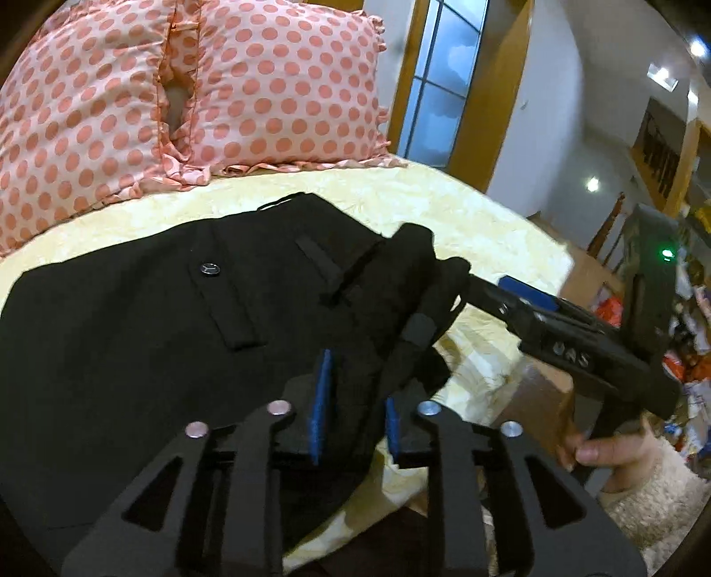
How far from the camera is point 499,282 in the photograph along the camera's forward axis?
0.224 m

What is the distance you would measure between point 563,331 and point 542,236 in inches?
17.83

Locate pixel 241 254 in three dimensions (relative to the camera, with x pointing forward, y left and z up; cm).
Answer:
(18.0, 7.9, 2.5)

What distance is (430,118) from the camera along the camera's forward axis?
1236 mm

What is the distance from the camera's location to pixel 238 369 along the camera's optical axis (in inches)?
4.75

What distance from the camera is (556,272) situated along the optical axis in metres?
0.342

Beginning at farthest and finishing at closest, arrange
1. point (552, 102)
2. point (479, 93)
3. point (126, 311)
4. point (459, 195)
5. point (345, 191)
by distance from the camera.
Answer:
point (552, 102) → point (479, 93) → point (459, 195) → point (345, 191) → point (126, 311)

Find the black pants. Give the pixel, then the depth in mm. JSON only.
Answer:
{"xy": [146, 319], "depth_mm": 127}

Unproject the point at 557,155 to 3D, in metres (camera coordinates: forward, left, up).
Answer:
(2.367, -2.534, 1.680)

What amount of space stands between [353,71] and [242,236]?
0.443 meters

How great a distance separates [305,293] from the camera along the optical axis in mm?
165

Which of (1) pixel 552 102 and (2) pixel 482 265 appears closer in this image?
(2) pixel 482 265

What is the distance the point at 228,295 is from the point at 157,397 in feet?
0.242

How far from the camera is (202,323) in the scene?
0.135m

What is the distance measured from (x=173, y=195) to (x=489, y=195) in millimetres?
1767

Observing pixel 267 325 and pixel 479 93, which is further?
pixel 479 93

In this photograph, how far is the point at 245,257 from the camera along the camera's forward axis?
178mm

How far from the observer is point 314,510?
81mm
